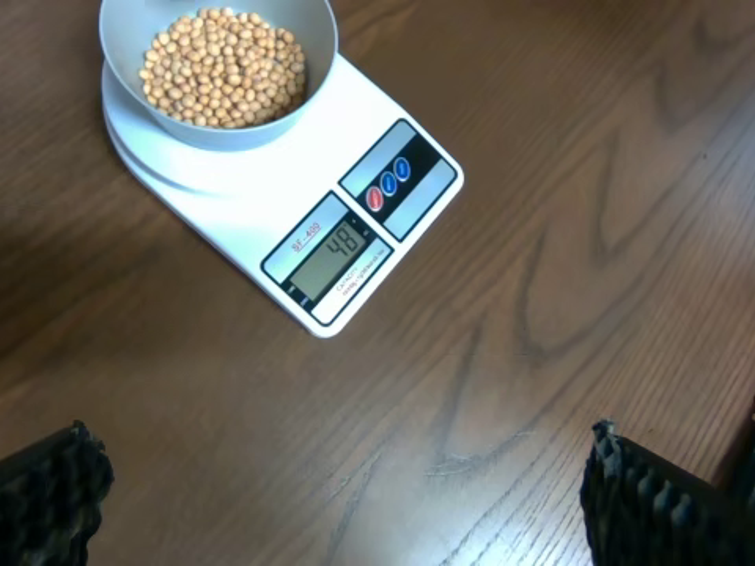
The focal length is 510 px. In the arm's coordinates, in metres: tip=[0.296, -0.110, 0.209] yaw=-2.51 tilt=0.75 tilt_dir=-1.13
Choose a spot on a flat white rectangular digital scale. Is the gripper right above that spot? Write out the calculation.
Flat white rectangular digital scale: at (323, 165)
Spot straight below the gripper: (285, 438)
Offset right in the picture ≈ 0.015 m
Offset up in the picture ≈ 0.164 m
Picture right, in the arm's axes = (cos(yaw), sin(yaw)) = (cos(-2.51), sin(-2.51)) = (-0.807, -0.590)
Picture up, in the arm's axes = (-sin(yaw), cos(yaw)) = (0.590, -0.807)
Move = offset right × picture right + offset up × picture up = 0.015 × (-0.807, -0.590) + 0.164 × (0.590, -0.807) = (0.085, -0.141) m
Target = tip + move = (0.296, -0.110) + (0.085, -0.141) = (0.381, -0.251) m
Distance to move = √(0.085² + (-0.141)²) = 0.165 m
Lined up (within 0.02 m)? 0.165 ≥ 0.02, so no
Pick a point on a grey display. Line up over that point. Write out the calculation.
Grey display: at (334, 255)
Spot straight below the gripper: (285, 438)
Offset right in the picture ≈ 0.024 m
Offset up in the picture ≈ 0.107 m
Picture right, in the arm's axes = (cos(yaw), sin(yaw)) = (cos(-2.51), sin(-2.51)) = (-0.807, -0.590)
Picture up, in the arm's axes = (-sin(yaw), cos(yaw)) = (0.590, -0.807)
Move = offset right × picture right + offset up × picture up = 0.024 × (-0.807, -0.590) + 0.107 × (0.590, -0.807) = (0.044, -0.101) m
Target = tip + move = (0.296, -0.110) + (0.044, -0.101) = (0.340, -0.211) m
Distance to move = √(0.044² + (-0.101)²) = 0.110 m
Lined up before the move (within 0.02 m)? 0.110 ≥ 0.02, so no
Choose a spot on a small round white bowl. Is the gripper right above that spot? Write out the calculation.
Small round white bowl: at (220, 139)
Spot straight below the gripper: (285, 438)
Offset right in the picture ≈ -0.043 m
Offset up in the picture ≈ 0.148 m
Picture right, in the arm's axes = (cos(yaw), sin(yaw)) = (cos(-2.51), sin(-2.51)) = (-0.807, -0.590)
Picture up, in the arm's axes = (-sin(yaw), cos(yaw)) = (0.590, -0.807)
Move = offset right × picture right + offset up × picture up = -0.043 × (-0.807, -0.590) + 0.148 × (0.590, -0.807) = (0.122, -0.094) m
Target = tip + move = (0.296, -0.110) + (0.122, -0.094) = (0.418, -0.204) m
Distance to move = √(0.122² + (-0.094)²) = 0.154 m
Lined up (within 0.02 m)? 0.154 ≥ 0.02, so no
